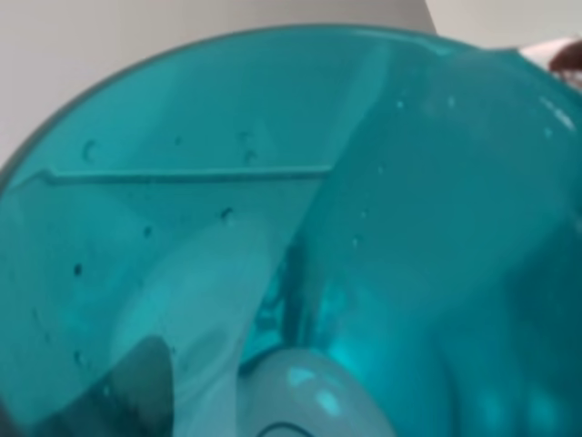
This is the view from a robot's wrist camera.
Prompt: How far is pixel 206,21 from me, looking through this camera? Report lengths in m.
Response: 0.354 m.

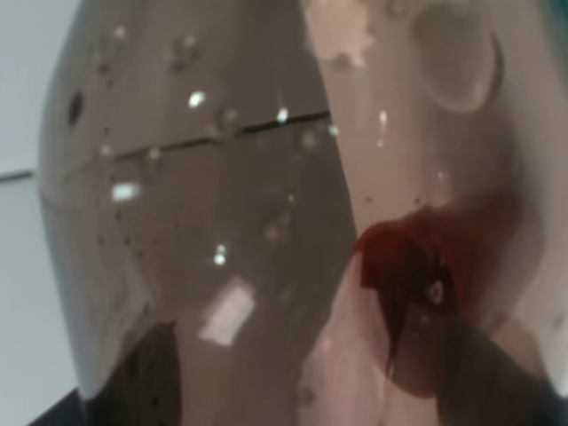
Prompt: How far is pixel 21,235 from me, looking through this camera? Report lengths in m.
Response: 0.420 m.

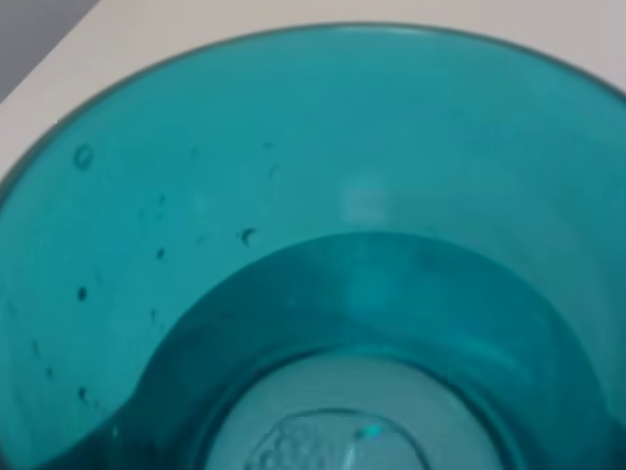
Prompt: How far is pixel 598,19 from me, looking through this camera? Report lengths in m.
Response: 0.381 m.

